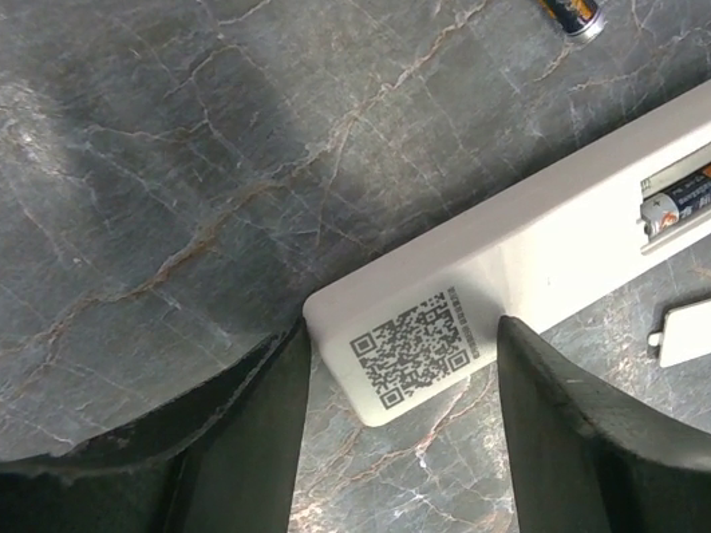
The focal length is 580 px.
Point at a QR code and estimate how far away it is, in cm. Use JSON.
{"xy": [410, 351], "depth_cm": 14.2}
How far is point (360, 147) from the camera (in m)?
0.14
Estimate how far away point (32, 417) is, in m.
0.13
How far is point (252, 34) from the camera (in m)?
0.12
